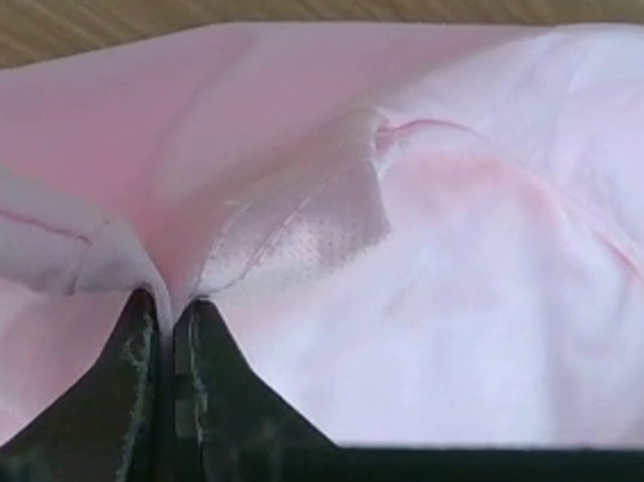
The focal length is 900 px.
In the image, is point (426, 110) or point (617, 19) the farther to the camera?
point (617, 19)

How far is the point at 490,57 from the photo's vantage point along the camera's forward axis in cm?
30.7

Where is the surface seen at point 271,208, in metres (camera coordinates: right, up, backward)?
(-0.010, 0.006, -0.170)

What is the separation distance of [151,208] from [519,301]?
18.8 cm

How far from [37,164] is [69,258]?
77mm

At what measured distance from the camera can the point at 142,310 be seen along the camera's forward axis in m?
0.130

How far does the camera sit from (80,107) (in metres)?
0.235

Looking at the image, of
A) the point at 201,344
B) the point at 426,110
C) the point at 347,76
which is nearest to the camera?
the point at 201,344

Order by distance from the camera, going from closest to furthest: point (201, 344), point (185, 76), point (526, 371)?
point (201, 344) → point (185, 76) → point (526, 371)

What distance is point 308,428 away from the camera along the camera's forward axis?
3.50 inches

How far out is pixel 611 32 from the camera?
13.18 inches

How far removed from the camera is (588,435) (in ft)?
1.480

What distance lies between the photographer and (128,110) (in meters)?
0.242

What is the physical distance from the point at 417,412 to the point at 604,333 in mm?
101

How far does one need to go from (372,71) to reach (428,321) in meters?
0.115

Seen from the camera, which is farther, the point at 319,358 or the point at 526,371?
the point at 526,371

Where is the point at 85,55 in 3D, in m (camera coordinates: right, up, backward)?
(-0.063, 0.049, -0.230)

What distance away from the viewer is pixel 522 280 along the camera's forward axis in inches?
14.83

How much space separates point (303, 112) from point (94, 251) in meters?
0.123

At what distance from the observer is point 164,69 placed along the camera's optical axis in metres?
0.244

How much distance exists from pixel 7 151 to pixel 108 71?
0.113 ft

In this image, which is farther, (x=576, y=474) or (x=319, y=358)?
(x=319, y=358)

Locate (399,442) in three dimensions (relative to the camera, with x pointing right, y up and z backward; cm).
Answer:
(3.1, -8.3, -38.0)
